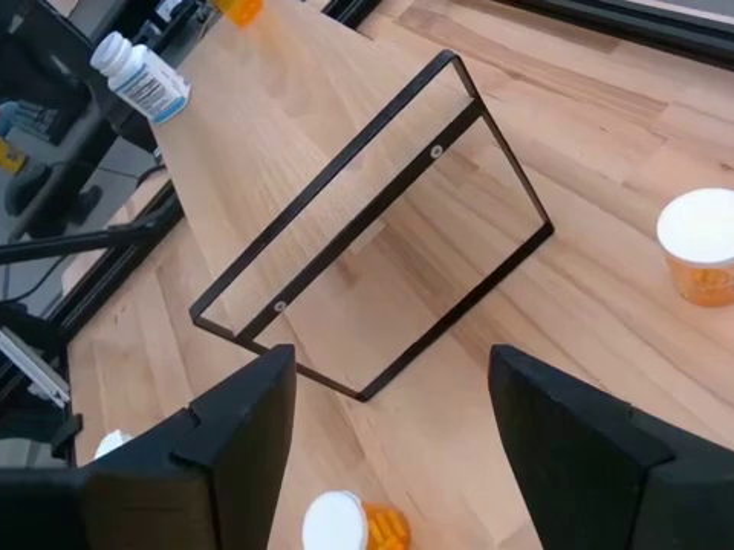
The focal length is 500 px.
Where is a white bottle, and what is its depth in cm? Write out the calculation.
Position in the image: (149, 84)
Endpoints: (123, 99), (156, 55)
Span in pixels = √((156 - 123)² + (99 - 55)²) = 55 px
True span ≈ 5.4 cm
Depth = focal length × true span / span in pixels = 500 × 5.4 / 55 = 49.1 cm
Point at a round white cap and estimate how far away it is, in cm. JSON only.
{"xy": [710, 222], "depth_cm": 25.5}
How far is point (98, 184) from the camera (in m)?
0.975
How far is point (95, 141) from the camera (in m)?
0.949
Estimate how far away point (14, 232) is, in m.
0.930
